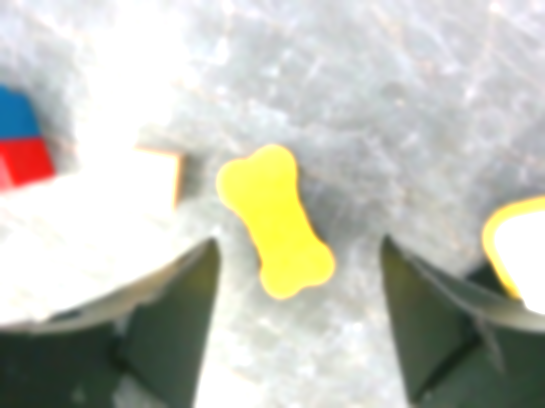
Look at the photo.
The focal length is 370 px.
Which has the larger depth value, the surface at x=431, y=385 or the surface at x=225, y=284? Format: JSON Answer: {"value": "surface at x=225, y=284"}
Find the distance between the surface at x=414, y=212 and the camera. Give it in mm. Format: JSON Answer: {"value_mm": 200}
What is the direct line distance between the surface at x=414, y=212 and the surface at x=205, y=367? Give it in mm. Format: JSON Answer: {"value_mm": 147}
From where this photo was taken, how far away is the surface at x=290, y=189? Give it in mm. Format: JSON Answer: {"value_mm": 173}
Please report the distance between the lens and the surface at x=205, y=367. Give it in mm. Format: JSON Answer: {"value_mm": 211}
